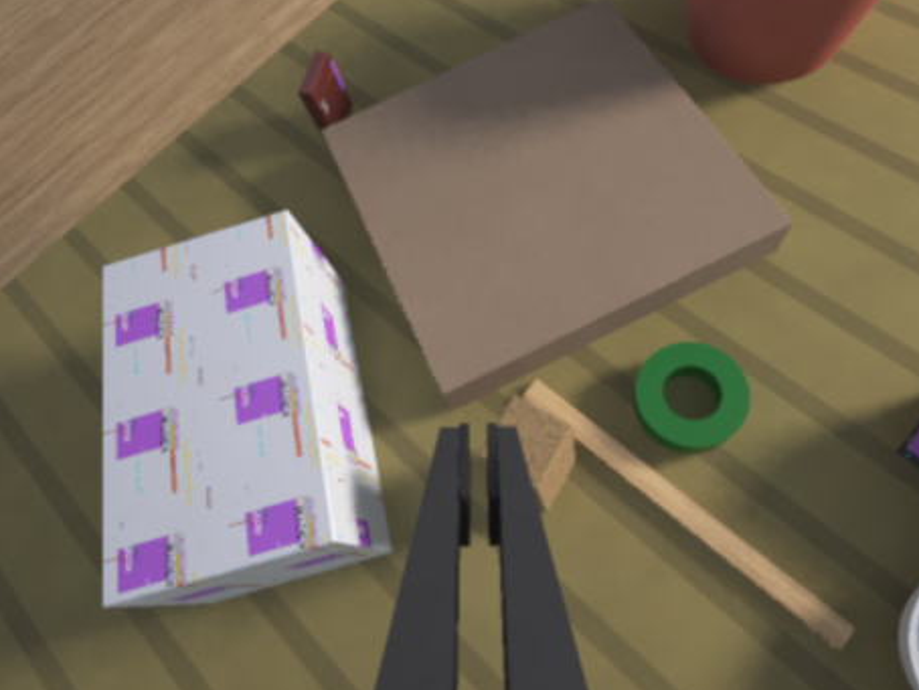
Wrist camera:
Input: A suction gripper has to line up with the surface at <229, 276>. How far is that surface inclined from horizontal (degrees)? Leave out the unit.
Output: 0
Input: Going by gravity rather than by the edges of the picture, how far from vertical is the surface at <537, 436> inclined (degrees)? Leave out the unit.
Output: 90
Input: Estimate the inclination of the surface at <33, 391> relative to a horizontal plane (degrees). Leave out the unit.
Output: 0
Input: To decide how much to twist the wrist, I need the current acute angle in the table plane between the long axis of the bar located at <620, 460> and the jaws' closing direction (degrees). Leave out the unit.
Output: 43
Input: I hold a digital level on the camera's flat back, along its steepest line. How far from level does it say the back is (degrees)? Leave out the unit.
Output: 24
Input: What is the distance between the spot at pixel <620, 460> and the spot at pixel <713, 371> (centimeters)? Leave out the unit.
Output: 7.3
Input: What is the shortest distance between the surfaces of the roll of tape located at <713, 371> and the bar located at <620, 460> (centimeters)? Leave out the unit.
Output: 1.5
